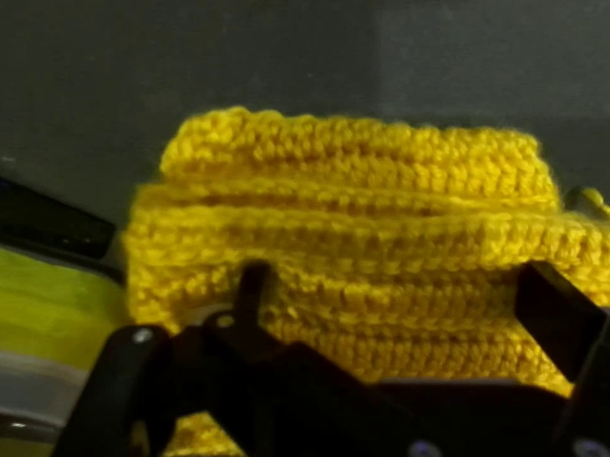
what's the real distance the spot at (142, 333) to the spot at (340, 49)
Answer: about 103 millimetres
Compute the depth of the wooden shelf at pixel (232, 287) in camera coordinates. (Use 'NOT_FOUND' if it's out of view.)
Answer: NOT_FOUND
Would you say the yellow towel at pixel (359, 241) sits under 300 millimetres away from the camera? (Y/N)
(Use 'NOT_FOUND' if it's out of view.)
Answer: Y
